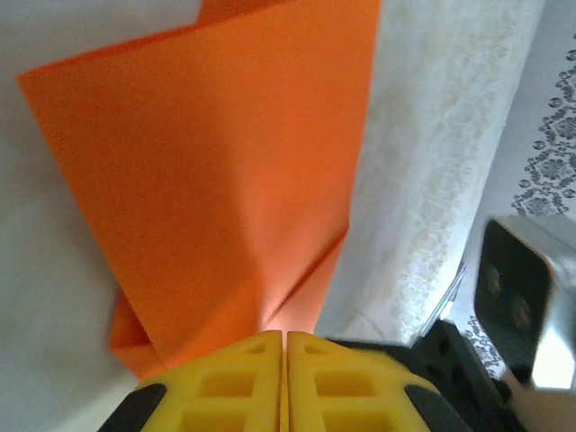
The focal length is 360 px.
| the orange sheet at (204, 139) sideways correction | Left: 0.02 m |
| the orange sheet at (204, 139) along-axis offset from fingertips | 0.01 m |
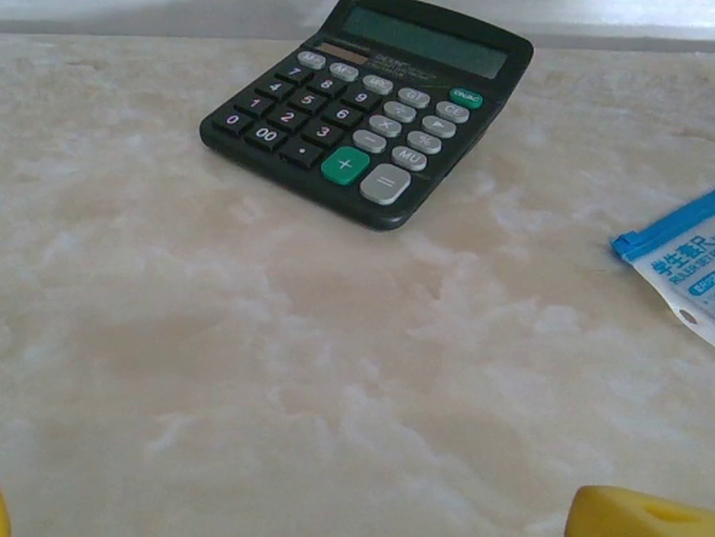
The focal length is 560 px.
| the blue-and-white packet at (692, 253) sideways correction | Right: 0.18 m |
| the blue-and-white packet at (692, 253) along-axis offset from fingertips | 0.16 m |
